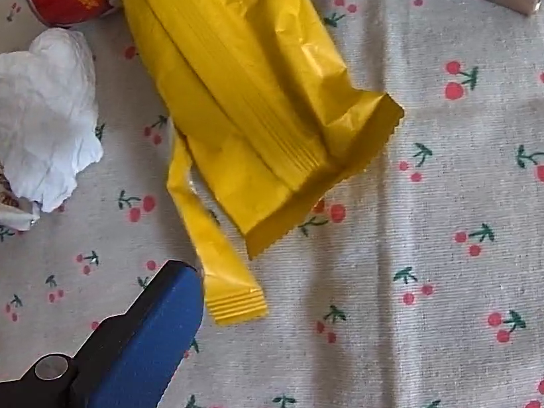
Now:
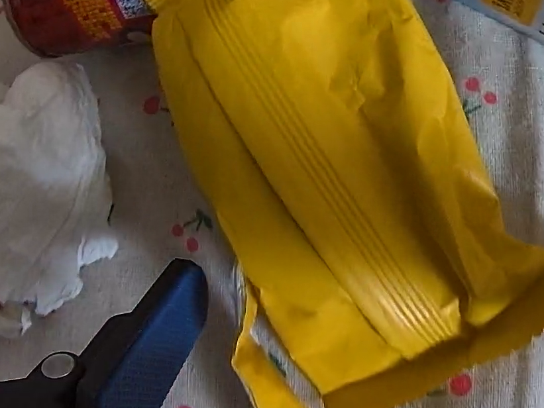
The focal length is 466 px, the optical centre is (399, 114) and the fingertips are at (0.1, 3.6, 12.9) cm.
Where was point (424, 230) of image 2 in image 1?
[289, 88]
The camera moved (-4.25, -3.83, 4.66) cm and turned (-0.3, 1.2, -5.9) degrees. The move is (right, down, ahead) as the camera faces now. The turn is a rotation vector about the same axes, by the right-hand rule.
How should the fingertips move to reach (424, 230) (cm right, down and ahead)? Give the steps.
Match in image 1: (289, 88)
Lens distortion: small
Corrected for the turn = (289, 88) rotated by (0.3, -1.2, 5.9) degrees = (282, 74)
Shift in y = 74 − 230 = -156 px
Pixels from centre = 74 − 114 = -40 px
Depth = (focal length × move down − pixels from centre × move ahead) ÷ shift = (466 × (-3.83) − (-40) × 4.66) ÷ (-156) = (-1784.78 − (-186.4)) ÷ (-156) = -1598.38 ÷ (-156) = 10.2 cm
Right of the camera = (x − centre x) × depth ÷ focal length = (424 − 399) × 10.2 ÷ 466 = 0.5 cm
Down from the camera = (y − centre y) × depth ÷ focal length = (230 − 114) × 10.2 ÷ 466 = 2.5 cm
Offset = (right, down, depth) − fingertips = (0.5, 2.5, 10.2) − (0.1, 3.6, 12.9) = (0.4, -1.1, -2.7) cm
Would closing now pinch that exact spot? maybe
